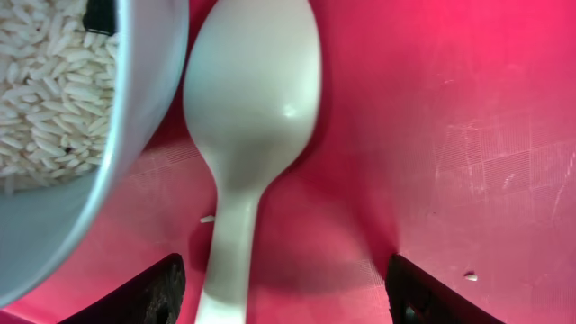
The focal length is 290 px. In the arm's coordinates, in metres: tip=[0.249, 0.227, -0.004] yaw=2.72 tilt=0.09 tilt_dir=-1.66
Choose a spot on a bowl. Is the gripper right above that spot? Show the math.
Bowl: pixel (47, 214)
Spot straight below the gripper: (285, 255)
Error right in the image ~ -0.057 m
Error up in the image ~ 0.028 m
Image right, in the arm's axes = (cos(yaw), sin(yaw)) = (cos(2.72), sin(2.72)) = (-0.912, 0.409)
Image up, in the arm's axes = (-sin(yaw), cos(yaw)) = (-0.409, -0.912)
Move = error right * image right + error up * image up = -0.057 * (-0.912, 0.409) + 0.028 * (-0.409, -0.912) = (0.041, -0.049) m
New position = tip + move = (0.249, 0.227) + (0.041, -0.049) = (0.290, 0.178) m
Distance to move = sqrt(0.041**2 + (-0.049)**2) = 0.064 m
Lined up (within 0.02 m)? 0.064 >= 0.02, so no
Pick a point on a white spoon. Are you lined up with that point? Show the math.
White spoon: pixel (253, 73)
Spot straight below the gripper: (285, 255)
Error right in the image ~ -0.009 m
Error up in the image ~ 0.061 m
Image right, in the arm's axes = (cos(yaw), sin(yaw)) = (cos(2.72), sin(2.72)) = (-0.912, 0.409)
Image up, in the arm's axes = (-sin(yaw), cos(yaw)) = (-0.409, -0.912)
Move = error right * image right + error up * image up = -0.009 * (-0.912, 0.409) + 0.061 * (-0.409, -0.912) = (-0.017, -0.059) m
New position = tip + move = (0.249, 0.227) + (-0.017, -0.059) = (0.232, 0.168) m
Distance to move = sqrt((-0.017)**2 + (-0.059)**2) = 0.061 m
Lined up (within 0.02 m)? 0.061 >= 0.02, so no
